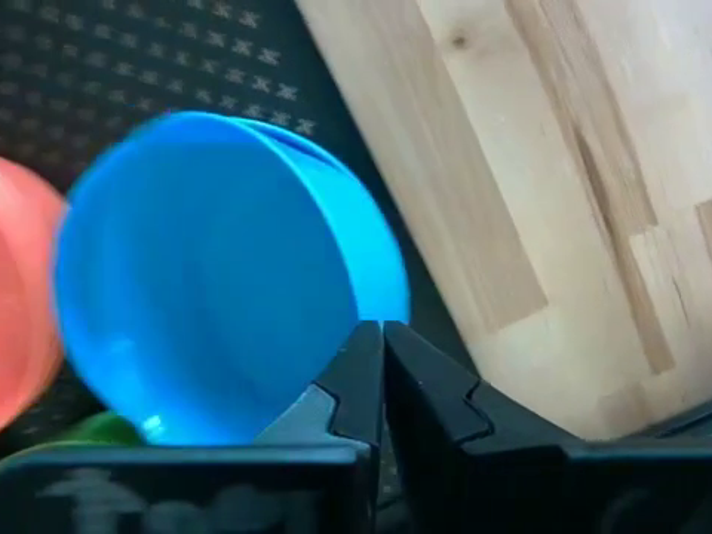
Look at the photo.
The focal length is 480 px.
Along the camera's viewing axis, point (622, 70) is 20.1 cm out.
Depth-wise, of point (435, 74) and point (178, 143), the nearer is point (178, 143).
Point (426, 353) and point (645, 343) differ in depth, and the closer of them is point (426, 353).
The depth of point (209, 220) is 17.5 cm.
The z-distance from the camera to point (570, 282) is 22.4 cm.
